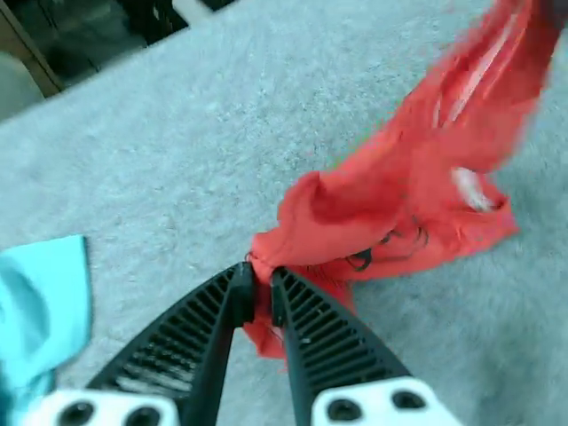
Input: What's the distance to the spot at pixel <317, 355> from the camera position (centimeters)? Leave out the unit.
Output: 8.9
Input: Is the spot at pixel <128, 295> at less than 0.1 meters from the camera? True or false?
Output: false
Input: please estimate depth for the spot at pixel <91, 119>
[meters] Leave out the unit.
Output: 0.413
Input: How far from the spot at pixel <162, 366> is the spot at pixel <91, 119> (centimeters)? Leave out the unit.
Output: 38.6
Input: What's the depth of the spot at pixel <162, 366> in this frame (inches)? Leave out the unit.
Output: 3.4
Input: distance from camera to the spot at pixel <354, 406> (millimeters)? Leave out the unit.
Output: 72
